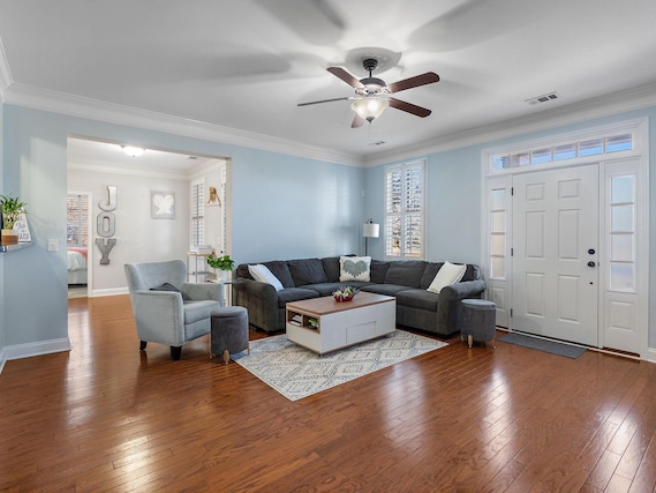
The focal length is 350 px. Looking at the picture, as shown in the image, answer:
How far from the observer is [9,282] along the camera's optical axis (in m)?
3.68

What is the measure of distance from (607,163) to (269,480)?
4.52 m

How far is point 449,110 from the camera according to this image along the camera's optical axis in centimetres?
423

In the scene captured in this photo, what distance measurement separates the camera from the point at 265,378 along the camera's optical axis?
125 inches

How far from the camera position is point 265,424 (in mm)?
2418

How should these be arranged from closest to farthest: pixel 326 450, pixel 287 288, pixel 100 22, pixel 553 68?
1. pixel 326 450
2. pixel 100 22
3. pixel 553 68
4. pixel 287 288

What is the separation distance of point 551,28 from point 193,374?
4.10 m

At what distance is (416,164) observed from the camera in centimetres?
593

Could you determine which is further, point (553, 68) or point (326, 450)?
point (553, 68)

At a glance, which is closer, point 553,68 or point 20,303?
point 553,68

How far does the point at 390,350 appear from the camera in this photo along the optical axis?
3919mm

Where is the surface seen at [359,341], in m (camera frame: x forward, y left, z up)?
(3.97, -0.36, -1.08)

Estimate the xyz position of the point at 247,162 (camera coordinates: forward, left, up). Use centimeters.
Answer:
(534, 122, 128)

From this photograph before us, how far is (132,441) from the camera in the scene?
2229 millimetres

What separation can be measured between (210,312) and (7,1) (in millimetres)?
2965

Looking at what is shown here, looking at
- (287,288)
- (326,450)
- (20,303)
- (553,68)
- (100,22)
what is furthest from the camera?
(287,288)

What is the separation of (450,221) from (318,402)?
371cm

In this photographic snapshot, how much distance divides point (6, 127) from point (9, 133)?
0.19ft

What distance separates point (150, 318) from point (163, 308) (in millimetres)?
230

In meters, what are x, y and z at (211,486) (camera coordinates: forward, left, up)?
(1.82, 0.60, -1.24)

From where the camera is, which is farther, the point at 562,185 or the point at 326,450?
the point at 562,185

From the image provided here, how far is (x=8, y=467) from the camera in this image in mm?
1997

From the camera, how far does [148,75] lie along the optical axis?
133 inches
